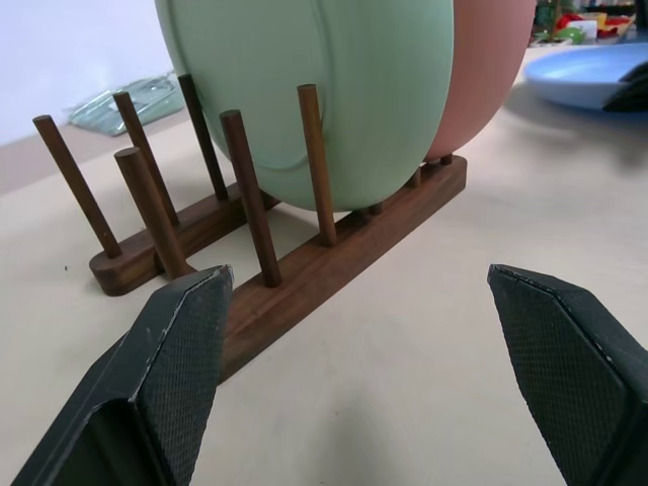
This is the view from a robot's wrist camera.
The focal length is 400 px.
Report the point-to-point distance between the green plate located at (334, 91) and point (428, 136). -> It's about 1.7 inches.
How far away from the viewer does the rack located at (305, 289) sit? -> Its depth is about 7.2 inches.
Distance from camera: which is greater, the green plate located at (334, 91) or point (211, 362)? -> The farther one is the green plate located at (334, 91).
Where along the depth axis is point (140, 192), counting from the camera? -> Approximately 5.0 inches.
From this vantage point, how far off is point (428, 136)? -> Roughly 6.6 inches from the viewpoint.
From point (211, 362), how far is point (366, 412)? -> roughly 3.0 inches
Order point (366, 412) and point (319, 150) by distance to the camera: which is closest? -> Point (366, 412), I think.
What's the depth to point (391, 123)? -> Roughly 6.3 inches from the viewpoint.
